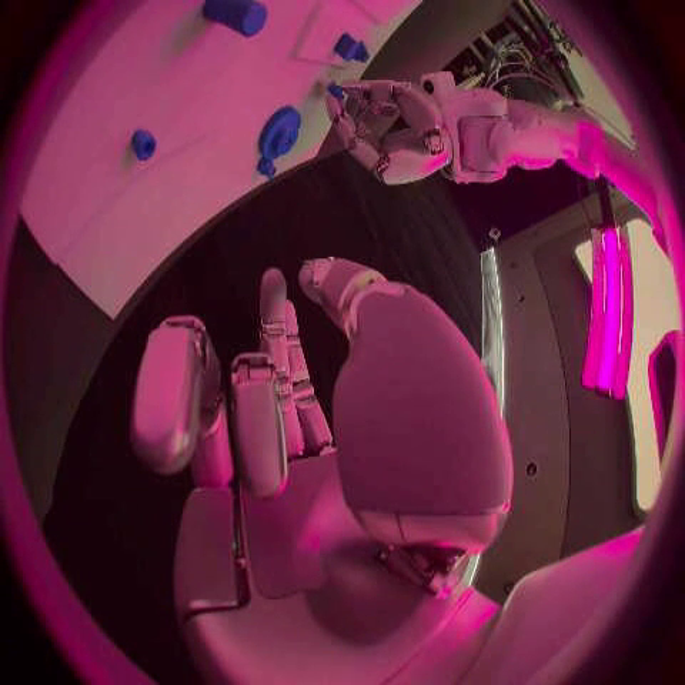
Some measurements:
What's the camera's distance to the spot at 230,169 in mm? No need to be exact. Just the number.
160
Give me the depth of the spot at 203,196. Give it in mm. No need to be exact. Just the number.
153
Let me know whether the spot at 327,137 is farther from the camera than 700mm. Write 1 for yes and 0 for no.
0
